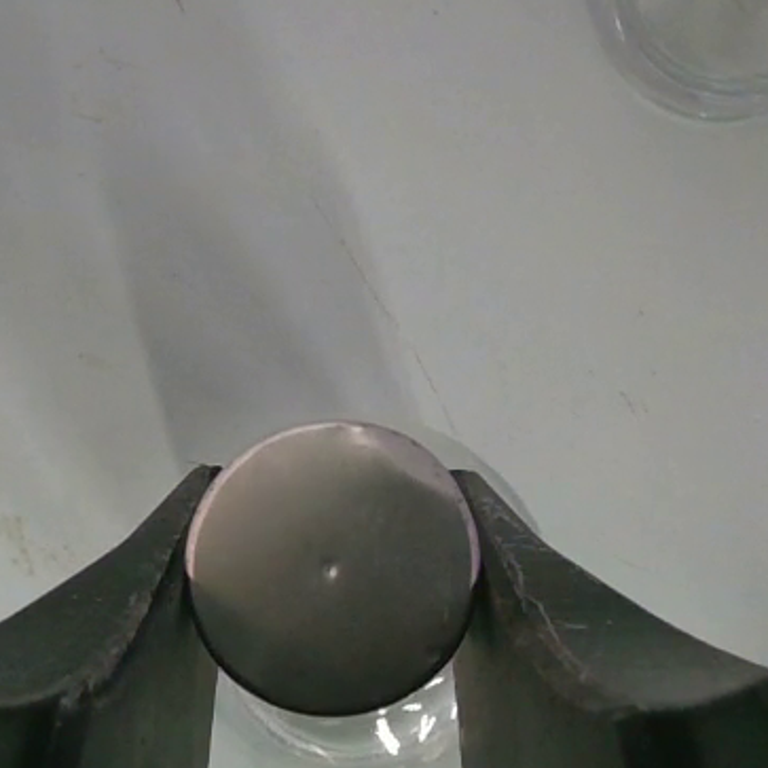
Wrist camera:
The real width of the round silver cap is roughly 3.2 centimetres.
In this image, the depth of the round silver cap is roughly 10.0 centimetres.
